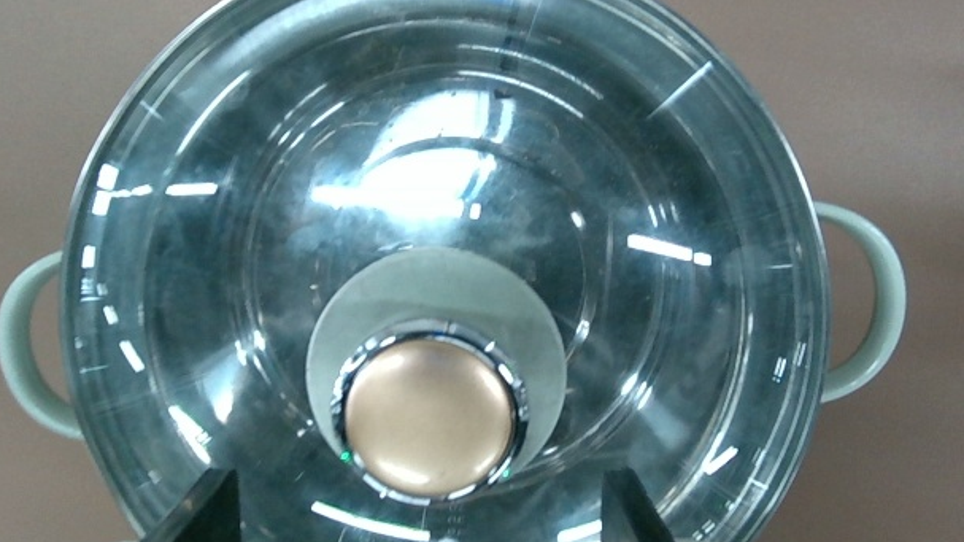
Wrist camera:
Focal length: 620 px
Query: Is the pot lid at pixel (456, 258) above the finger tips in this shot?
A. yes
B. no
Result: A
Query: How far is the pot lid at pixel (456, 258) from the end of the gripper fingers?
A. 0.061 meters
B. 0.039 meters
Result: A
